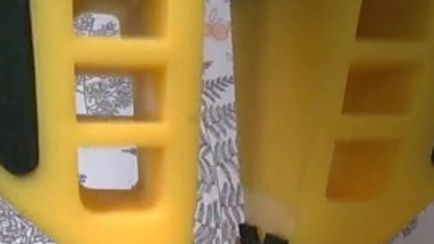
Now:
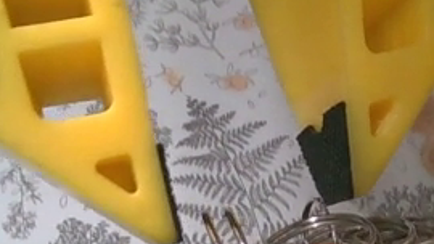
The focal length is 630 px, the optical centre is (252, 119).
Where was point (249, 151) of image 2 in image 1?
[220, 106]
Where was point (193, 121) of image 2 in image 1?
hidden
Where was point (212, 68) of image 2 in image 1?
hidden
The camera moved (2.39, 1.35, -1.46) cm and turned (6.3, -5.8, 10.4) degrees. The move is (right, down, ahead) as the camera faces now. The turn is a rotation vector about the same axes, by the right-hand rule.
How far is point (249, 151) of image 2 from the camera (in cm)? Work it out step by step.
In image 1: (220, 106)
Lens distortion: small
With the camera's turn undone = (220, 106) rotated by (-6.3, 5.8, -10.4) degrees = (288, 175)
Parallax in x = 288 − 249 = 39 px
Pixels from centre = 288 − 252 = 36 px
Depth = (focal length × move right − pixels from centre × move ahead) / parallax = (630 × 2.39 − 36 × (-1.46)) / 39 = (1505.7 − (-52.56)) / 39 = 1558.26 / 39 = 40.0 cm
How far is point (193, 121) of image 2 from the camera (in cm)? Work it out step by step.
In image 1: hidden, so can't triangulate
Depth ≈ 40.5 cm
